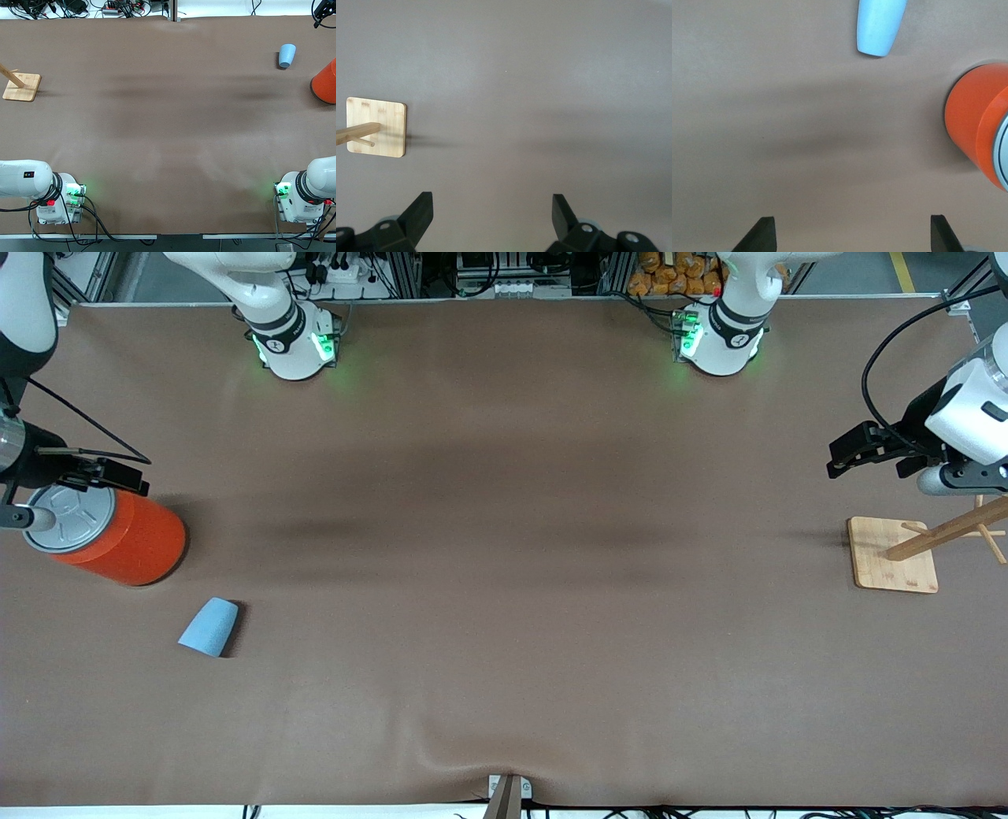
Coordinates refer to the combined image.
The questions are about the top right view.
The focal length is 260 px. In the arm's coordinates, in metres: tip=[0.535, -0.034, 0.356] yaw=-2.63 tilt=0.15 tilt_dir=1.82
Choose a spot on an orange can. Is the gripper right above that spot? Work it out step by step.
Orange can: pixel (1004, 132)
Going straight down, the gripper lands at: (870, 105)
Offset right in the picture ≈ 0.168 m
Offset up in the picture ≈ 0.005 m (as if seen from straight overhead; perspective puts the point's pixel below the landing spot)
Picture right, in the arm's axes = (cos(yaw), sin(yaw)) = (cos(-2.63), sin(-2.63)) = (-0.872, -0.490)
Picture up, in the arm's axes = (-sin(yaw), cos(yaw)) = (0.490, -0.872)
Move = offset right × picture right + offset up × picture up = 0.168 × (-0.872, -0.490) + 0.005 × (0.490, -0.872) = (-0.144, -0.087) m
Goal = tip + move = (0.535, -0.034) + (-0.144, -0.087) = (0.391, -0.121) m
Length of the move = √((-0.144)² + (-0.087)²) = 0.168 m
Lined up (within 0.02 m)? 0.168 ≥ 0.02, so no
